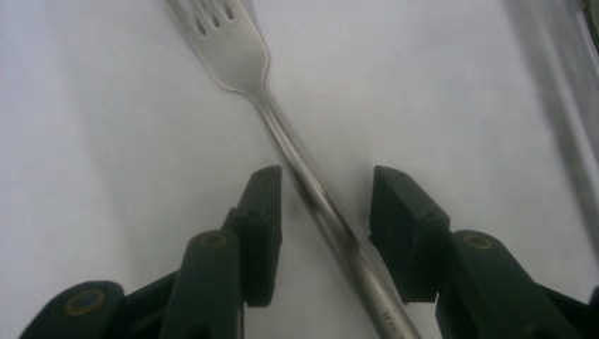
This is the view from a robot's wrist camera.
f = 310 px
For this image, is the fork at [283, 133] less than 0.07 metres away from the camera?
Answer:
No.
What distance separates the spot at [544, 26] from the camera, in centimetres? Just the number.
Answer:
11.0
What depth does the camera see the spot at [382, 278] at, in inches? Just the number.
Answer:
4.5
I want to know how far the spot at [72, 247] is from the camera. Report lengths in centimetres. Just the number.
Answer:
11.9
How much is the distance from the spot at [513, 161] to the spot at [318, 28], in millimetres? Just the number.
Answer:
87
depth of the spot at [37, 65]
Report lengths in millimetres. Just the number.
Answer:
118
